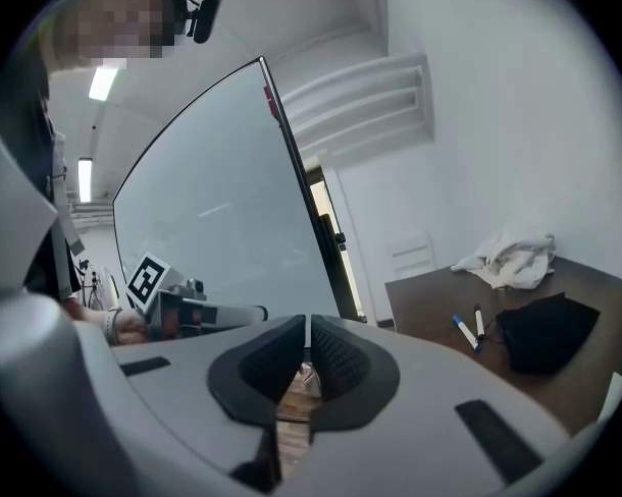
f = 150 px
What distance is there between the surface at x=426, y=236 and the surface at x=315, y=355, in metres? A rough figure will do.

It comes to 1.44 metres.

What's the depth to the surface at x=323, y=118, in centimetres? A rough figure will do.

About 104 centimetres from the camera.

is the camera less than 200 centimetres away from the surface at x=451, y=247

yes

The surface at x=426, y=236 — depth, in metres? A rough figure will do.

That's 1.13 metres.

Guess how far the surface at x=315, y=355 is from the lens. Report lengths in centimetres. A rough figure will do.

Looks like 10 centimetres.

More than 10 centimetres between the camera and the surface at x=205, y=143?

yes

